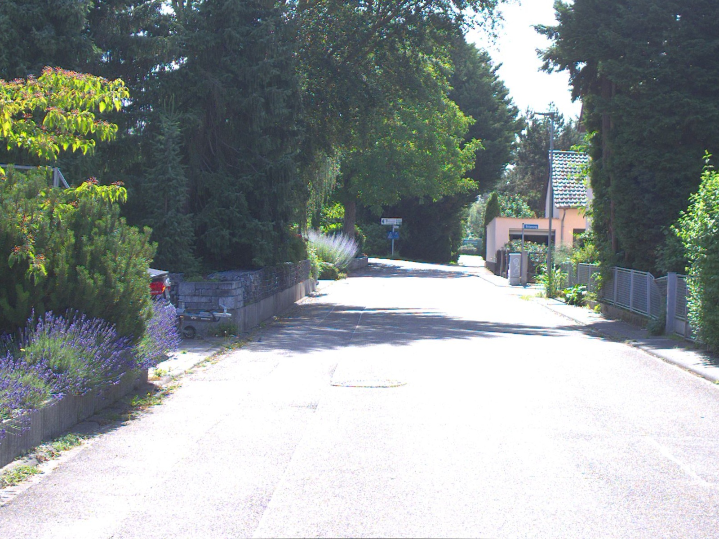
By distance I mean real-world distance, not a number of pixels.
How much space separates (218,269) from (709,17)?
37.3 feet

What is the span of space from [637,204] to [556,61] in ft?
13.1

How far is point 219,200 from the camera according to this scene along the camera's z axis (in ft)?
94.6

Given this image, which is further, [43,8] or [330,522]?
[43,8]

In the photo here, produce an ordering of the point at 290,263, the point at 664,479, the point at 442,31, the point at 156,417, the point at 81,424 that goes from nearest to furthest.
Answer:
the point at 664,479 < the point at 81,424 < the point at 156,417 < the point at 290,263 < the point at 442,31

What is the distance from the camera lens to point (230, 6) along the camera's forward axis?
2832 cm

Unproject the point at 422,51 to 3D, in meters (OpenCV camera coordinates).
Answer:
(1.36, -4.70, 33.38)

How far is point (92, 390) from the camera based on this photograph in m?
11.4

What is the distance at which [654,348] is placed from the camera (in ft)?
73.6

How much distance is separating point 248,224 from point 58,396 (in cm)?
1701

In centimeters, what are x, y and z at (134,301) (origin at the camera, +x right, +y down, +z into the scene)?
(-186, 26, 1269)

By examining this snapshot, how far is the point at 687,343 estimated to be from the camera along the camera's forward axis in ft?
75.1

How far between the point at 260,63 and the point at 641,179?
8.64m

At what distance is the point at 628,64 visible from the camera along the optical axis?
31.2 meters

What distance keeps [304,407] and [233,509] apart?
197 inches

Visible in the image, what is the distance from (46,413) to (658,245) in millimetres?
23029

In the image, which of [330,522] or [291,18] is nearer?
[330,522]

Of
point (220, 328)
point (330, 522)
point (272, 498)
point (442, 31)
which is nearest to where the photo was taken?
point (330, 522)

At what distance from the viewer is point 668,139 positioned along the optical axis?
102 ft

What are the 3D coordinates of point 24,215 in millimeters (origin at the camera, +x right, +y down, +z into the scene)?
(-2663, -424, 12238)

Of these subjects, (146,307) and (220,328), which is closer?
(146,307)

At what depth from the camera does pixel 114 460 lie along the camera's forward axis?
1005cm

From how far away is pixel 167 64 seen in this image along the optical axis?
88.1 ft
